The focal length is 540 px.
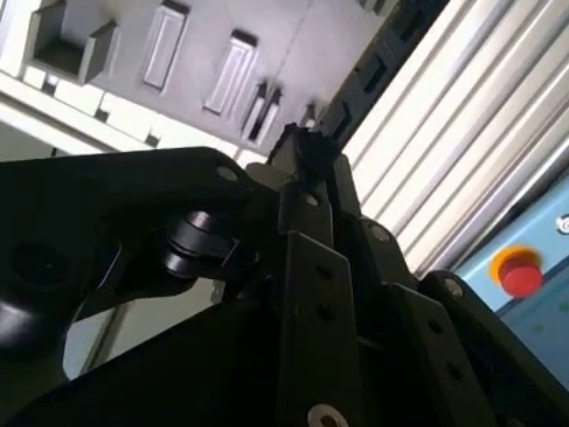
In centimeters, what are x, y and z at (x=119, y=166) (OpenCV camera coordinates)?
(-2.9, -0.8, 9.6)

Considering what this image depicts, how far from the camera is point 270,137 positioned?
37.7 cm

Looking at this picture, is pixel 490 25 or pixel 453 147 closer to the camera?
pixel 490 25

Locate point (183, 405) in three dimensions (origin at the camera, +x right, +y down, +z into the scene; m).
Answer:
(-0.012, 0.023, 0.067)

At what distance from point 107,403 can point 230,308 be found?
2.7cm

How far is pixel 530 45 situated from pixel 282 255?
322mm

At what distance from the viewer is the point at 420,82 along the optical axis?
0.363 meters

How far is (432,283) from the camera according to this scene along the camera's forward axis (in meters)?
0.115

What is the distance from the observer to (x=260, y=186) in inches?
4.82

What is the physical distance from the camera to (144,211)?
92 millimetres

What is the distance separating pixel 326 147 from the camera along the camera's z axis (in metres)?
0.152

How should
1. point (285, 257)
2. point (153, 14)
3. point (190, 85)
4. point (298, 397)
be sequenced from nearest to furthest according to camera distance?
point (298, 397), point (285, 257), point (153, 14), point (190, 85)

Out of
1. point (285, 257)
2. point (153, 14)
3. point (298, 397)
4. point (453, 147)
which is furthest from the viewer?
point (453, 147)

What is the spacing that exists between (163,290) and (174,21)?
0.271m

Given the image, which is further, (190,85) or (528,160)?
(528,160)

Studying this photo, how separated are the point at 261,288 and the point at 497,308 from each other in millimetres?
368

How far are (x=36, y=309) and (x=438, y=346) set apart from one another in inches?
2.32

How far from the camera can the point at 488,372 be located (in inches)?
4.00

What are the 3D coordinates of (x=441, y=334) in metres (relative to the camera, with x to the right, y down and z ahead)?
(0.026, 0.020, 0.090)

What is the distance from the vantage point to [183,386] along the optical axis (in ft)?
0.226

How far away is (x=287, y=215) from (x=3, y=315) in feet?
0.191

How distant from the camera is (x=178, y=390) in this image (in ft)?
0.223

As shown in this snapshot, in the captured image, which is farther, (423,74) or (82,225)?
(423,74)
